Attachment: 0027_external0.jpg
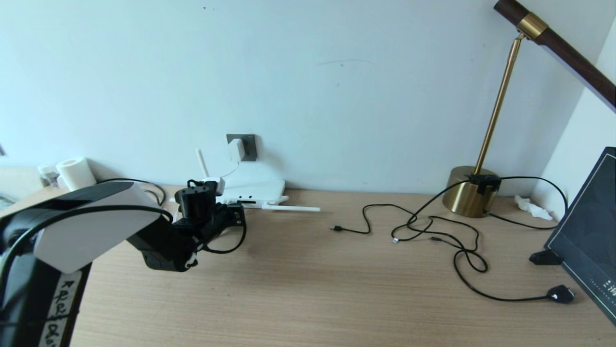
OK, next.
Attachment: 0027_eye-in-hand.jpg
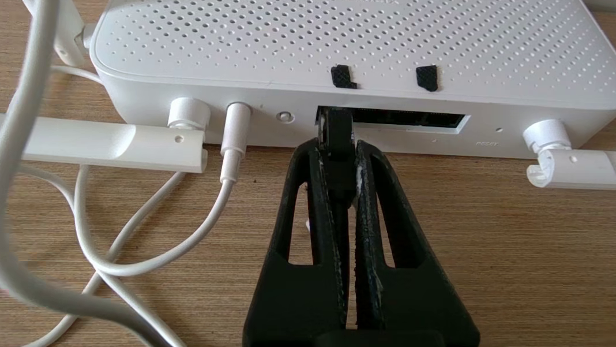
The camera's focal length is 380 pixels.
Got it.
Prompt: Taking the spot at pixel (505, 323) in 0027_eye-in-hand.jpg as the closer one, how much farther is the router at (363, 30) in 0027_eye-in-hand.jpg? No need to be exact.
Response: 0.02 m

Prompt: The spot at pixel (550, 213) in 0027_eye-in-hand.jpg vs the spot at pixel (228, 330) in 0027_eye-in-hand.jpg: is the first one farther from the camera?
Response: yes

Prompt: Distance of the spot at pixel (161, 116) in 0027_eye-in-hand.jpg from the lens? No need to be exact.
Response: 0.13 m

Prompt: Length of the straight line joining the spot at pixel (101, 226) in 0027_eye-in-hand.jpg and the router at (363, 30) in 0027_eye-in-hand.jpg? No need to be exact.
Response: 0.12 m

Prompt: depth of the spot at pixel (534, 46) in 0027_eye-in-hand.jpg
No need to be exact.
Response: 0.15 m

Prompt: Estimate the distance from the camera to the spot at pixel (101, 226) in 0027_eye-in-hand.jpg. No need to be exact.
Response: 0.13 m

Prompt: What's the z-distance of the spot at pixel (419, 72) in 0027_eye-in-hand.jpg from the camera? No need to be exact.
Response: 0.13 m

